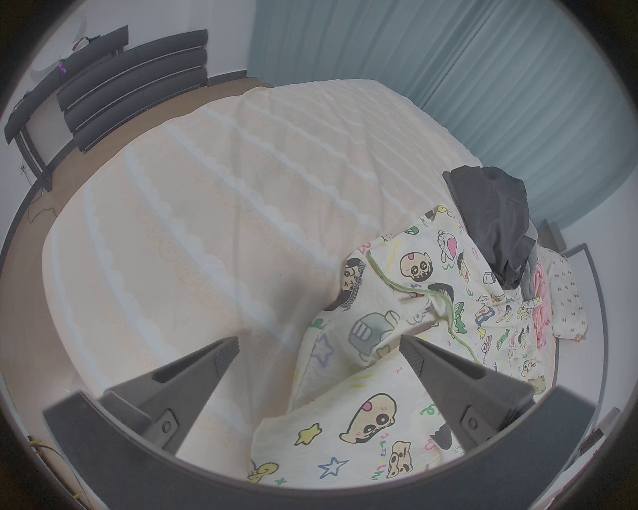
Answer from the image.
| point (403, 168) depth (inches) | 11.5 |
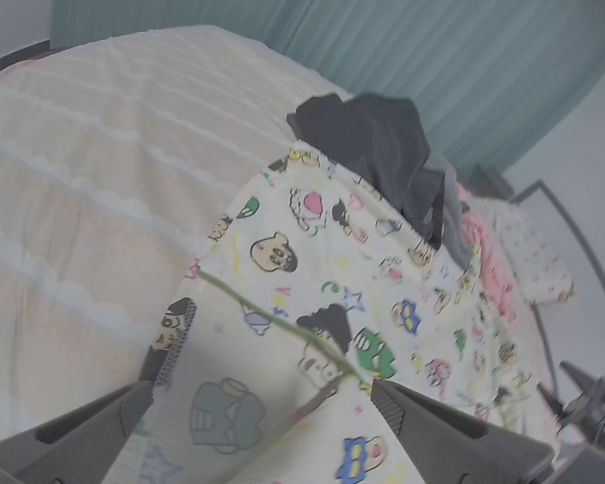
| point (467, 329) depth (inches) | 12.5 |
